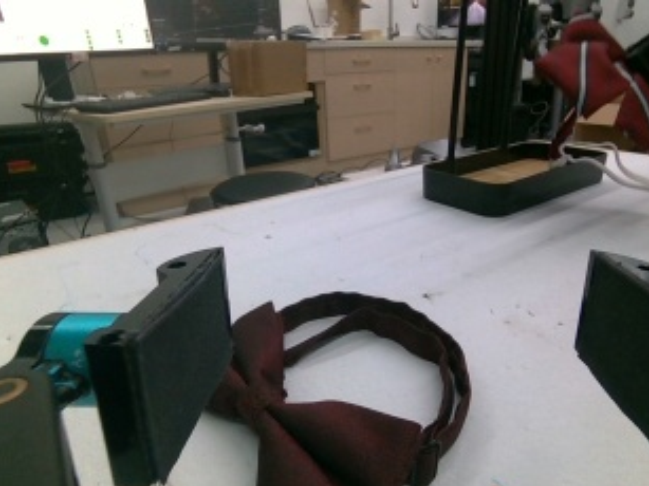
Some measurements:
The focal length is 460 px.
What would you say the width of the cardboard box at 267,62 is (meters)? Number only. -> 0.171
